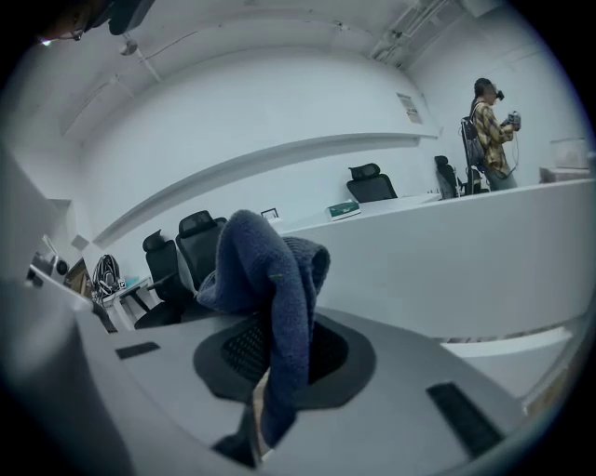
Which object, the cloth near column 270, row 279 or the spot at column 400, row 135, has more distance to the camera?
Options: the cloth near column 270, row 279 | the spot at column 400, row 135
the spot at column 400, row 135
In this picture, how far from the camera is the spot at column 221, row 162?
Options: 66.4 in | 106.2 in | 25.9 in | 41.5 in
41.5 in
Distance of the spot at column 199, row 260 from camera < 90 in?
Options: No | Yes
Yes
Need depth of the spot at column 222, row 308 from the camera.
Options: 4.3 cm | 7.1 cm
7.1 cm
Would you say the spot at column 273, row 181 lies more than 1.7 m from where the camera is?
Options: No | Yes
No
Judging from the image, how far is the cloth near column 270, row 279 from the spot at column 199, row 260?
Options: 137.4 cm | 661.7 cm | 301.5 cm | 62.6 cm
137.4 cm
